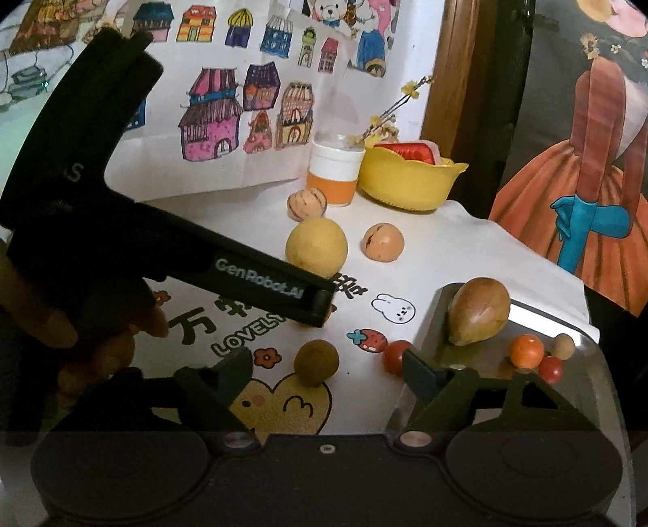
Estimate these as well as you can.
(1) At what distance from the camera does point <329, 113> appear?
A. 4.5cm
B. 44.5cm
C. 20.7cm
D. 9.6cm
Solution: B
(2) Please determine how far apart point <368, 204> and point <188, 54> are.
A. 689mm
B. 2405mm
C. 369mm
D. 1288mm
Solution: C
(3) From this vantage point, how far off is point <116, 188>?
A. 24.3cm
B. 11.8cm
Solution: A
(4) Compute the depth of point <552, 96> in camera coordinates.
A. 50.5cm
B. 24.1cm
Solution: A
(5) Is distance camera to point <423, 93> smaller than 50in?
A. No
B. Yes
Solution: B
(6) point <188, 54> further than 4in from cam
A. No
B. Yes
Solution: B
